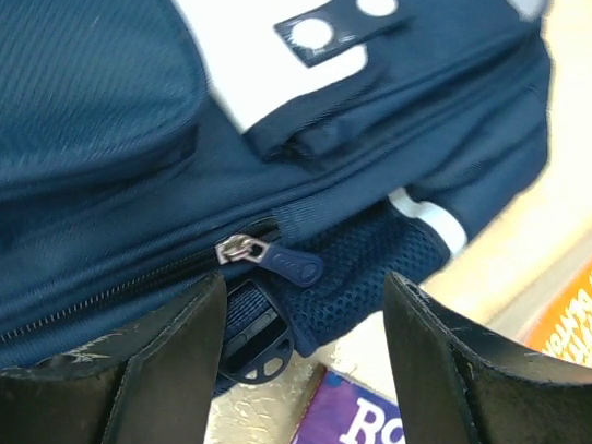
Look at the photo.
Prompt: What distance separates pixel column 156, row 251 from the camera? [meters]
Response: 0.140 m.

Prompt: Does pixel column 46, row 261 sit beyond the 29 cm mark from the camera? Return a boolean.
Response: False

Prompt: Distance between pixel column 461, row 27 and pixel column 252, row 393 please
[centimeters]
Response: 20.7 cm.

